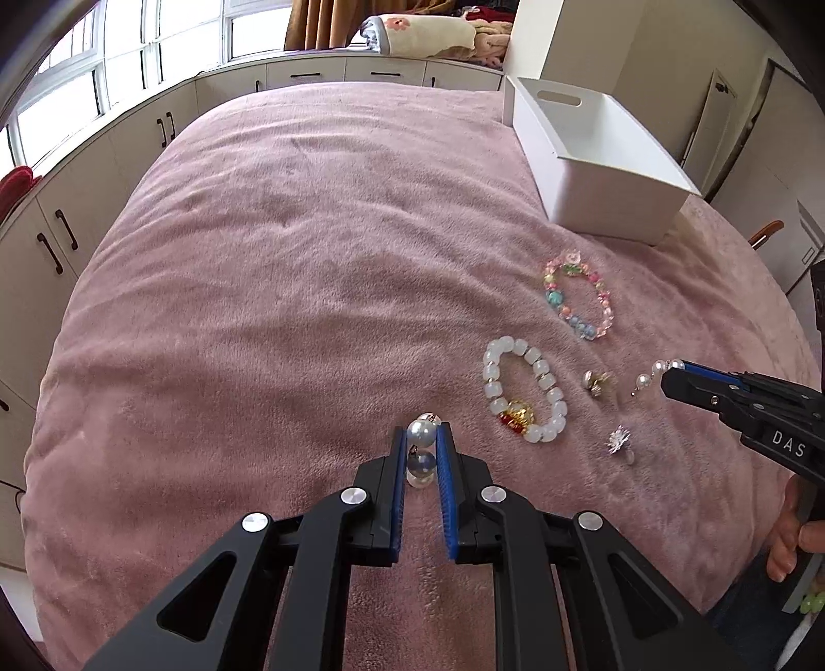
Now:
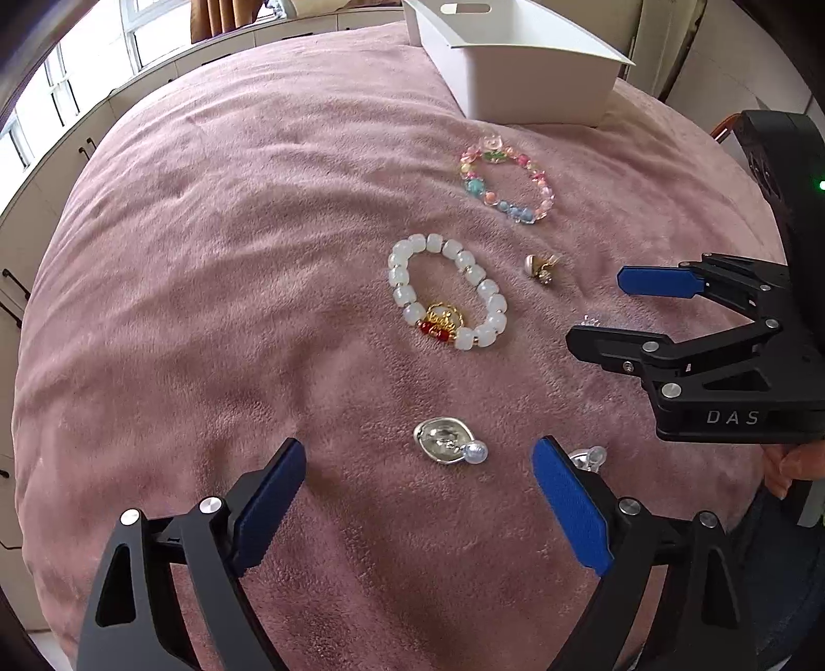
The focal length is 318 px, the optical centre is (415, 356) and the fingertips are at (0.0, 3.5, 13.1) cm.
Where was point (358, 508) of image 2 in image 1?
[434, 552]
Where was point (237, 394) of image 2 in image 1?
[343, 443]
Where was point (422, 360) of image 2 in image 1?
[499, 444]
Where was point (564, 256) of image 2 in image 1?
[612, 373]
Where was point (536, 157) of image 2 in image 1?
[604, 274]
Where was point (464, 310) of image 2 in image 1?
[534, 409]
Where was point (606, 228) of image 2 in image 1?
[647, 351]
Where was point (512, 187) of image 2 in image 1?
[582, 301]
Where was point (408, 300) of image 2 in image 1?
[496, 393]
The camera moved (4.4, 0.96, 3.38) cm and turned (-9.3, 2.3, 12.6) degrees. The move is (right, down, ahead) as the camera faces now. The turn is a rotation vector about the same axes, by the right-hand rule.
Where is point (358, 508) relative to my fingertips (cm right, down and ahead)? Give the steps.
Match in image 1: (434, 552)
Lens distortion: too large to triangulate
Depth by eye ≈ 11.3 cm
Right of the camera ≈ -2.2 cm
Down from the camera ≈ 5.9 cm
Offset = (right, down, depth) - fingertips = (-2.2, 5.9, 11.3) - (0.0, 3.5, 13.1) = (-2.2, 2.4, -1.8) cm
Between the fingers? no
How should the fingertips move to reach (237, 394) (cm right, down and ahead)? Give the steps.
Match in image 1: (343, 443)
Lens distortion: too large to triangulate
Depth by eye ≈ 12.2 cm
Right of the camera ≈ -7.7 cm
Down from the camera ≈ 1.6 cm
Offset = (right, down, depth) - fingertips = (-7.7, 1.6, 12.2) - (0.0, 3.5, 13.1) = (-7.7, -1.9, -0.9) cm
Between the fingers? no
